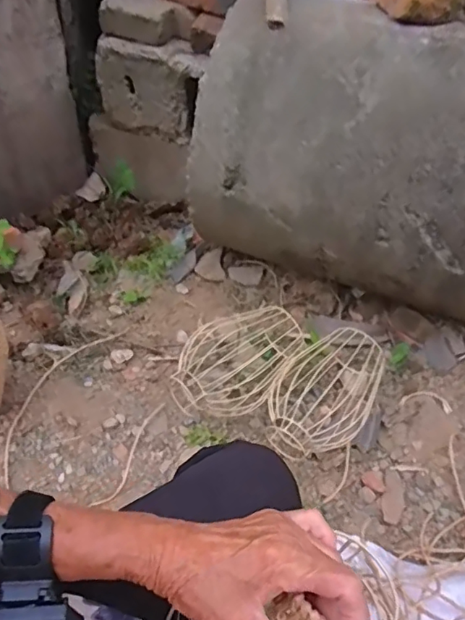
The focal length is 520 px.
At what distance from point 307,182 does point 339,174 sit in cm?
5.8

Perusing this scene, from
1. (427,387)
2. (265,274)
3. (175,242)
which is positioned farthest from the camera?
(175,242)

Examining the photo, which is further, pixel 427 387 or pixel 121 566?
pixel 427 387

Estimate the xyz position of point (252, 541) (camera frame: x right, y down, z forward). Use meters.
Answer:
(0.011, 0.141, 0.302)

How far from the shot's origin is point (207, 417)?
3.223 ft

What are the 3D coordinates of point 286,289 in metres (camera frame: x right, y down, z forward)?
(0.118, -0.035, 1.215)

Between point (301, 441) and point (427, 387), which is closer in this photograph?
point (301, 441)

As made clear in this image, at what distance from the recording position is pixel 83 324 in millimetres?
1150

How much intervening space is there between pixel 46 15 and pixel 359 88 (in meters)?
0.758

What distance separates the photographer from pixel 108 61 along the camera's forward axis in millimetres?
1258

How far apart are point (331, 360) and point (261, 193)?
0.348 metres

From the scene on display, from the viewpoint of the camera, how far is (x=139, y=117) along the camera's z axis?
131.3cm

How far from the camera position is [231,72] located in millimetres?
970

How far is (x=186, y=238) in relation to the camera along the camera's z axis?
1.372 m

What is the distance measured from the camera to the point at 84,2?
127.2 centimetres

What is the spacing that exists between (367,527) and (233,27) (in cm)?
89.8

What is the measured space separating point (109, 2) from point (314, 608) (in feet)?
4.148

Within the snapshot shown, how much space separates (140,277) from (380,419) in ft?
2.088

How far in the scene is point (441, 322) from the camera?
1186mm

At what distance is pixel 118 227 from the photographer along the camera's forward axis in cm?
136.7

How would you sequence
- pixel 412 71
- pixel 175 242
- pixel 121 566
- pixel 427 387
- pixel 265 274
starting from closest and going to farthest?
pixel 121 566 < pixel 412 71 < pixel 427 387 < pixel 265 274 < pixel 175 242

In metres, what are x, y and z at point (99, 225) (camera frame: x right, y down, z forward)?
(-0.352, -0.207, 1.398)

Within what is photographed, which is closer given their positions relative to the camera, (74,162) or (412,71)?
(412,71)
